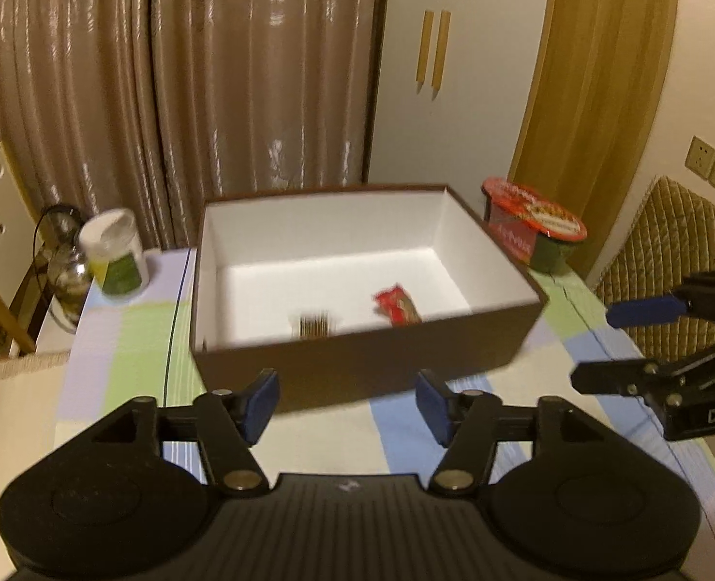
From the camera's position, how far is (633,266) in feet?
2.520

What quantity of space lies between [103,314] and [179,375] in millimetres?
161

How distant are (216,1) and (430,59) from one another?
0.740m

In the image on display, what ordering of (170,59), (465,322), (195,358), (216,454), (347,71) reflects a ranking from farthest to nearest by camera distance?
(347,71)
(170,59)
(465,322)
(195,358)
(216,454)

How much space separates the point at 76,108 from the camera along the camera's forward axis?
2.807 ft

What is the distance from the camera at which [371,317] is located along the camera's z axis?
45.1 centimetres

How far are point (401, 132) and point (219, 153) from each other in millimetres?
678

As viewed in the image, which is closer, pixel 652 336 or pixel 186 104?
pixel 652 336

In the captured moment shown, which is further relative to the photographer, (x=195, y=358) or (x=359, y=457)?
(x=359, y=457)

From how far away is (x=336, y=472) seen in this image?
0.995 feet

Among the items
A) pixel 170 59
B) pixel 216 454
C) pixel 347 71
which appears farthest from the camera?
pixel 347 71

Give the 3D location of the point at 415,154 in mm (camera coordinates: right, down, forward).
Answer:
(177, -412, 1031)

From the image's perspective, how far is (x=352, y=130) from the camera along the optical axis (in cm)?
129.8

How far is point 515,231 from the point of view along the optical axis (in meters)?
0.545

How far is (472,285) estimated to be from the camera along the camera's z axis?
1.558 feet

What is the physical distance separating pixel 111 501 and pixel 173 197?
4.720ft

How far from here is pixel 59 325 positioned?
0.747 metres

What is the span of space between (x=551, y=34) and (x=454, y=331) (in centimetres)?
57.4

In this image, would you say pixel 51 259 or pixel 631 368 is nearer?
pixel 631 368

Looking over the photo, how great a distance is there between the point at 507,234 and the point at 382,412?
14.98 inches

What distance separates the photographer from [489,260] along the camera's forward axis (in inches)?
16.91

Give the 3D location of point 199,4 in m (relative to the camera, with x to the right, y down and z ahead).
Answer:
(-0.525, -0.963, 0.839)

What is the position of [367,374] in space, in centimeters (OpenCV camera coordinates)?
(0.9, 7.7, 32.5)
